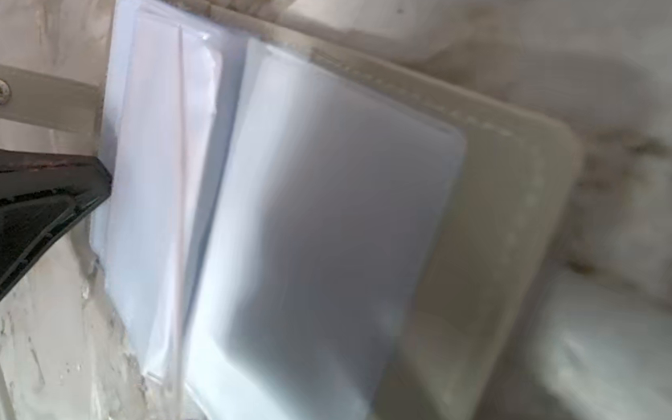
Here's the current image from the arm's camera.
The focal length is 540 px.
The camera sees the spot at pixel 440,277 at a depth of 9.9 centimetres.
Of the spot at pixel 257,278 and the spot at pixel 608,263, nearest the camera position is the spot at pixel 608,263.
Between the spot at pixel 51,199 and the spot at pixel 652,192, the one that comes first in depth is the spot at pixel 652,192.
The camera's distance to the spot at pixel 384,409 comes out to 10.8 centimetres.
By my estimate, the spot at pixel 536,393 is 10.6 centimetres from the camera.
